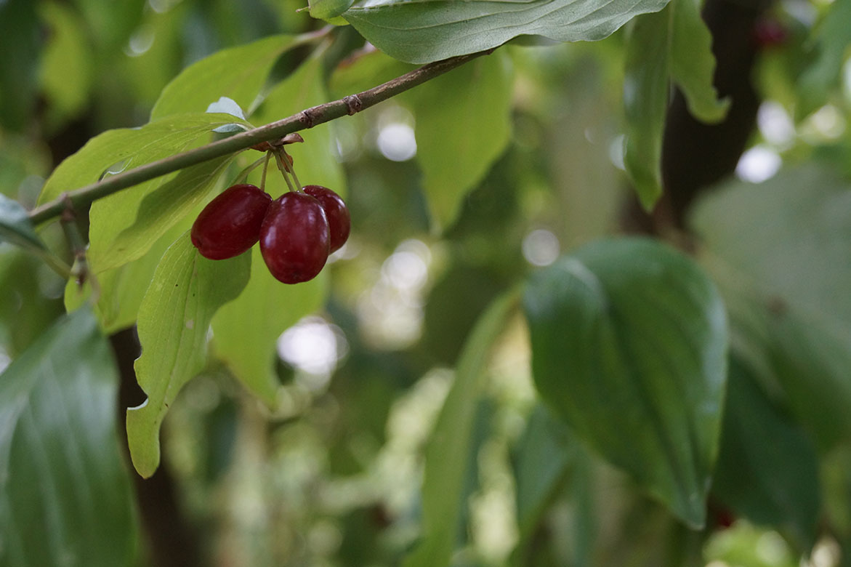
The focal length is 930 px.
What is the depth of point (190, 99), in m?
0.231
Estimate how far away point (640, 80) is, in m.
0.198
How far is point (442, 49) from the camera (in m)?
0.159
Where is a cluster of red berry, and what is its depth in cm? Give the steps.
Location: (275, 228)
Opposite edges: (193, 224), (348, 232)
Apparent size = √((348 − 193)² + (232 − 224)²) = 155 px
Real size ≈ 2.8 cm
Depth = focal length × real size ÷ apparent size = 930 × 2.8 ÷ 155 = 16.8 cm
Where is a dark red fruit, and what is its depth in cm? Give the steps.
Location: (294, 238)
Opposite edges: (293, 283), (296, 192)
Apparent size = √((296 − 293)² + (283 − 192)²) = 91 px
Real size ≈ 1.6 cm
Depth = focal length × real size ÷ apparent size = 930 × 1.6 ÷ 91 = 16.4 cm
